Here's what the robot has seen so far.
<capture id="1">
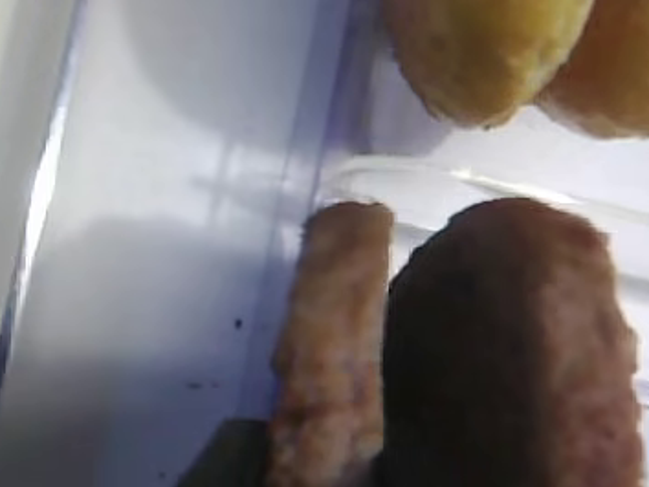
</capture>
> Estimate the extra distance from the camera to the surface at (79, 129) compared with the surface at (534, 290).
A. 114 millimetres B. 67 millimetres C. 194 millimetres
B. 67 millimetres
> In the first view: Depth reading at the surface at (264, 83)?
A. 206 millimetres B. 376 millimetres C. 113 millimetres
A. 206 millimetres
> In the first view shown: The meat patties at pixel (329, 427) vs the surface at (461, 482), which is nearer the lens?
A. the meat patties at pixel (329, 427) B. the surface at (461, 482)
A. the meat patties at pixel (329, 427)
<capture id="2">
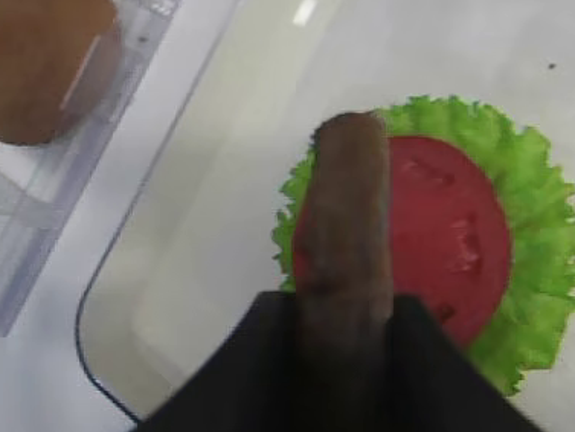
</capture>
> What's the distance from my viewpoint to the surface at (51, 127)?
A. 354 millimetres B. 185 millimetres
A. 354 millimetres
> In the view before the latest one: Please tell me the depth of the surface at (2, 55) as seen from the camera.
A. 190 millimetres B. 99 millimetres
A. 190 millimetres
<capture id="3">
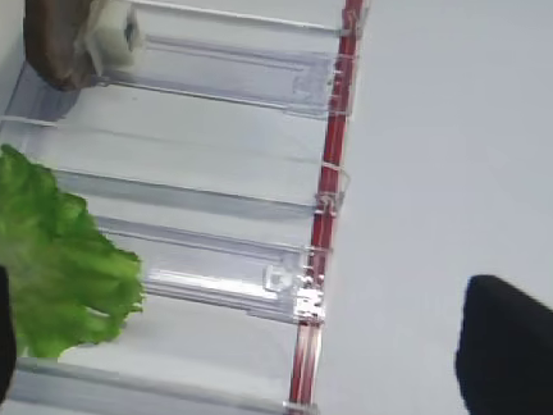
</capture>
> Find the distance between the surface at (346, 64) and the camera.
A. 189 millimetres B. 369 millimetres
B. 369 millimetres
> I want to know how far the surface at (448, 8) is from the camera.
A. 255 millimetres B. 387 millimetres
B. 387 millimetres
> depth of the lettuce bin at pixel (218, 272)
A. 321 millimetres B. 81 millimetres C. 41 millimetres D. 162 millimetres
A. 321 millimetres
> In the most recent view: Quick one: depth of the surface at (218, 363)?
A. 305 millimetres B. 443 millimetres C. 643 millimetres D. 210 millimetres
A. 305 millimetres
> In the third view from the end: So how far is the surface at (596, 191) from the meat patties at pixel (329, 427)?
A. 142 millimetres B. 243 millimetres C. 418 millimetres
A. 142 millimetres
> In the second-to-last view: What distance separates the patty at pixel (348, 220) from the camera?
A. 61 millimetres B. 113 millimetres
B. 113 millimetres
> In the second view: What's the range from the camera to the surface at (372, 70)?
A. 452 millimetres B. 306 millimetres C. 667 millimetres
B. 306 millimetres
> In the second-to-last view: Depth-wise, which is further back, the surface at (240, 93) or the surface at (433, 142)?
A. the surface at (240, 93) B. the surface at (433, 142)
A. the surface at (240, 93)
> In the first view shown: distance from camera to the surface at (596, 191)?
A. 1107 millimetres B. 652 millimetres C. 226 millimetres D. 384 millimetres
C. 226 millimetres
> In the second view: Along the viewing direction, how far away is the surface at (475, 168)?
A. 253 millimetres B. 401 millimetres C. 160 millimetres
A. 253 millimetres
